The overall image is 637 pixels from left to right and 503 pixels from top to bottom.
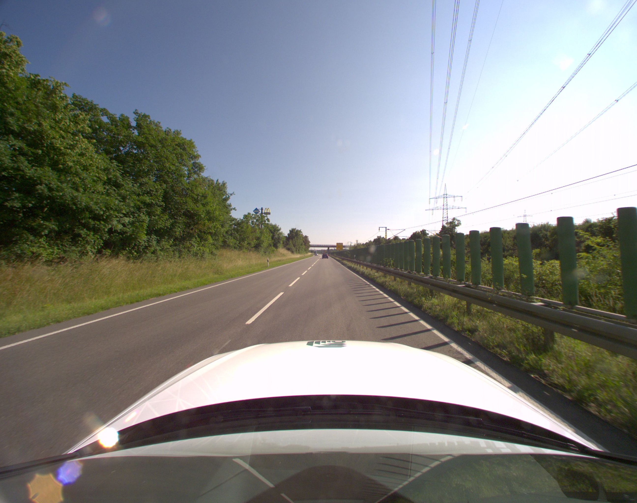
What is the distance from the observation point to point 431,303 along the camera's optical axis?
6599 millimetres

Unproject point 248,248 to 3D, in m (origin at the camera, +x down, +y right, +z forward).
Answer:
(-0.22, -10.72, 34.32)

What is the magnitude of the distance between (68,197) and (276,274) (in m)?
12.3

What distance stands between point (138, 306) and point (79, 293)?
3301 mm

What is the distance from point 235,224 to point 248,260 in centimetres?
474

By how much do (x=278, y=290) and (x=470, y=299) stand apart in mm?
7370

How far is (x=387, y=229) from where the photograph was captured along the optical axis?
49.6 meters

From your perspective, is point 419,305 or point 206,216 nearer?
point 419,305

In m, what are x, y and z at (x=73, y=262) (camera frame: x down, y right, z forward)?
(0.52, -10.77, 10.29)

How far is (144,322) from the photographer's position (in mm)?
5555

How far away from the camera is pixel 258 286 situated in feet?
37.7

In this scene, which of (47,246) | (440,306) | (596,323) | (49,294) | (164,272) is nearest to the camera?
(596,323)

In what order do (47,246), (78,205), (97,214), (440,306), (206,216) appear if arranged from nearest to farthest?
(440,306), (78,205), (47,246), (97,214), (206,216)

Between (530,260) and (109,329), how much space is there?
8.26 metres

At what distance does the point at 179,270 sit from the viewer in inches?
597

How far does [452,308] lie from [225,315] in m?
5.71

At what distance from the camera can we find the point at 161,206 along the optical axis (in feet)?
54.5

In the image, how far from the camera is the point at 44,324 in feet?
17.5

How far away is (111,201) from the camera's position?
1036 centimetres

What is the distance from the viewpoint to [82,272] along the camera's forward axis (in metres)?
9.73

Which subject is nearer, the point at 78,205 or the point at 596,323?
the point at 596,323

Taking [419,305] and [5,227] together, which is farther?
[5,227]

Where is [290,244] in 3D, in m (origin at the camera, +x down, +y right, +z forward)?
(-2.03, -10.87, 79.70)
